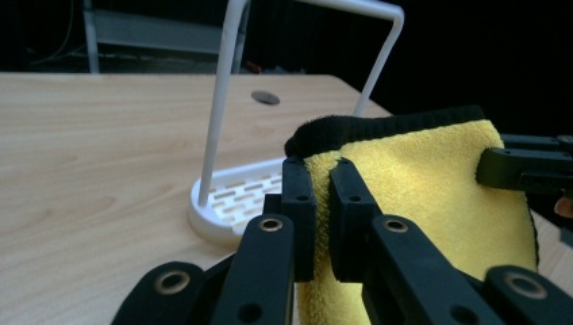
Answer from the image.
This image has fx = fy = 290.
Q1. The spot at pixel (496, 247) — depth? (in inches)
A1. Looks like 6.8 inches.

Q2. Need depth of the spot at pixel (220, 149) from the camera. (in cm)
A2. Estimated at 34.5 centimeters.

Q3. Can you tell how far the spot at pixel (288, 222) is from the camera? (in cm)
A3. Looks like 7.2 centimeters.

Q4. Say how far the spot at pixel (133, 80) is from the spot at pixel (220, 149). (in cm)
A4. The distance is about 18.6 centimeters.

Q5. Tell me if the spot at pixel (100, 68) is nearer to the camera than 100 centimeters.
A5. no

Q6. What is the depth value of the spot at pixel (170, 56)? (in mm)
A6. About 1928 millimeters.

